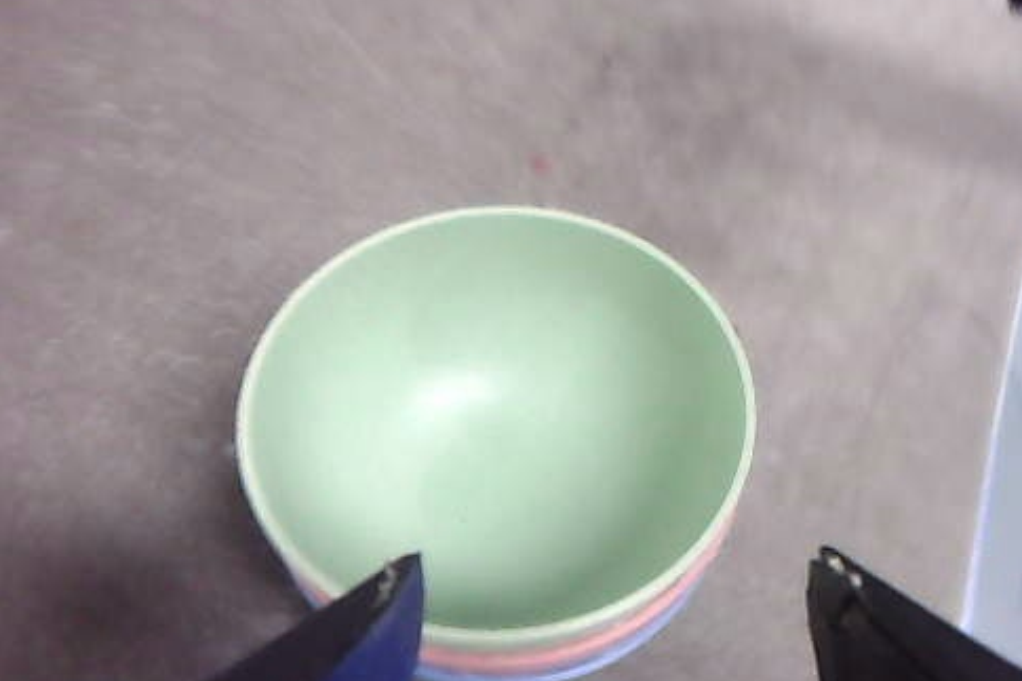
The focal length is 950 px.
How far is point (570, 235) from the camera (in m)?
0.33
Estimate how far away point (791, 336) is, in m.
0.45
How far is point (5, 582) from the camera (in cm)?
34.3
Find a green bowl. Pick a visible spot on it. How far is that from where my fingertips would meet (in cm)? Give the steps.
Where the fingertips would meet: pixel (618, 582), depth ≈ 13.3 cm
Green bowl: pixel (506, 393), depth ≈ 36.2 cm
Forward = object depth − fingertip depth = 36.2 − 13.3 = 22.9 cm
Right of the fingertips ≈ -4.2 cm
Down from the fingertips ≈ -2.6 cm
Distance = √(forward² + right² + down²) = √(22.9² + (-4.2)² + (-2.6)²) = 23.4 cm
